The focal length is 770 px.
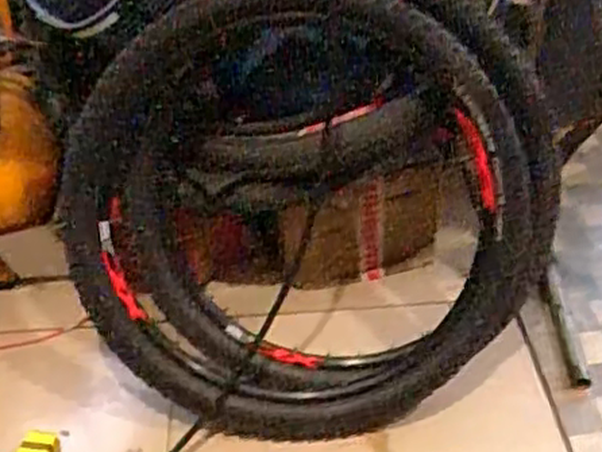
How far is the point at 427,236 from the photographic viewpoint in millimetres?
1398

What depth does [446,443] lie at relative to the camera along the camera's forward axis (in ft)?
3.823

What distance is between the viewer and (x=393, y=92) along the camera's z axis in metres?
1.158

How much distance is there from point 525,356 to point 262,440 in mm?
458

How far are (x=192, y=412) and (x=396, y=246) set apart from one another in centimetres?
46.5

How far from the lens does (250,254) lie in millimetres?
1411

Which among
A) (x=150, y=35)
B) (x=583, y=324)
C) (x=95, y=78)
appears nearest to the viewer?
(x=150, y=35)

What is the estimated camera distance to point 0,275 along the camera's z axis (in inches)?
53.73

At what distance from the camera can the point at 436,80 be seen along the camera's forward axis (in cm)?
115.0

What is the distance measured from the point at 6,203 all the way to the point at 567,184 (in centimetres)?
105.6

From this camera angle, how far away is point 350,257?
1421 mm

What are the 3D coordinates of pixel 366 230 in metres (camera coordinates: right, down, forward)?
(0.117, 0.007, 1.371)

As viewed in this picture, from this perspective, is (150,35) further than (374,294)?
No

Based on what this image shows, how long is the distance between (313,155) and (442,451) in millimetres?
499

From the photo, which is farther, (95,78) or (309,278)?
(309,278)

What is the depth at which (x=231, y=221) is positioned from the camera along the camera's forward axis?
135.8 cm

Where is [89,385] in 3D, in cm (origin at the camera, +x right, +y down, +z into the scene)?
(-32.5, 24.7, 125.1)

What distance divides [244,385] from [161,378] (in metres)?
0.130

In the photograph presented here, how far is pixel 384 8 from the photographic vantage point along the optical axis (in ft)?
3.475

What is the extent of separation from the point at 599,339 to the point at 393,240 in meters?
0.403

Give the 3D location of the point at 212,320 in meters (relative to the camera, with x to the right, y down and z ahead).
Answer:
(-0.134, 0.145, 1.215)

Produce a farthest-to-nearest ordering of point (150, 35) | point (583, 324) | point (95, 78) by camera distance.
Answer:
point (583, 324), point (95, 78), point (150, 35)
